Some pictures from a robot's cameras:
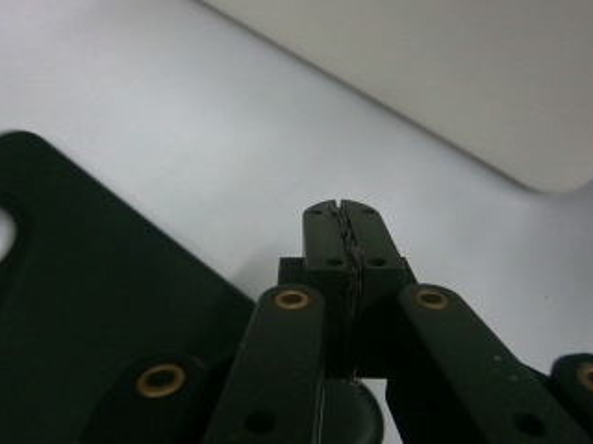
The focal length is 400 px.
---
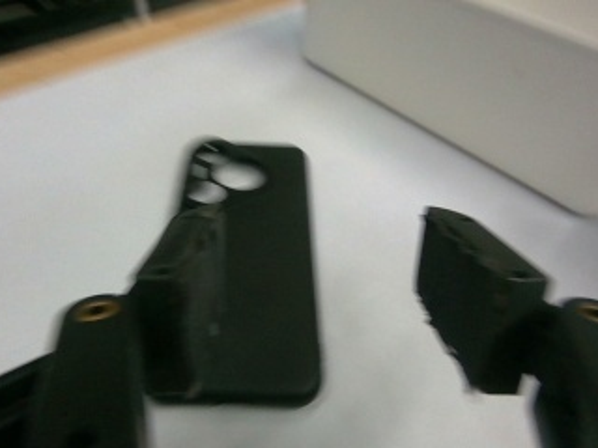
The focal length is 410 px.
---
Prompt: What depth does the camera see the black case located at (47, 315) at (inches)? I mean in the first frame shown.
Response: 4.5 in

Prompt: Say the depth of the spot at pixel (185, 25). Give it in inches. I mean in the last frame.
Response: 17.5 in

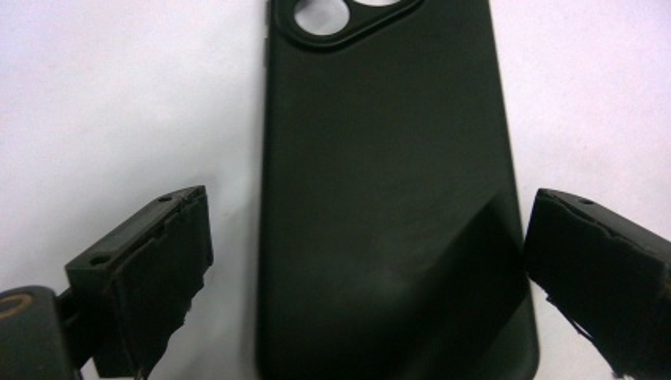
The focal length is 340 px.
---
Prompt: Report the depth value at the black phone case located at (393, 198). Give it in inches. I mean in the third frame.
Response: 4.0 in

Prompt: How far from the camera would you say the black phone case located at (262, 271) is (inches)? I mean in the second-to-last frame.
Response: 7.9 in

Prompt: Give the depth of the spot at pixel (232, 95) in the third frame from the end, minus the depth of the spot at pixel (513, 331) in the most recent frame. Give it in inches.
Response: 3.2 in

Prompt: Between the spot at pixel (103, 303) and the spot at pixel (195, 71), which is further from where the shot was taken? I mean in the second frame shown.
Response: the spot at pixel (195, 71)

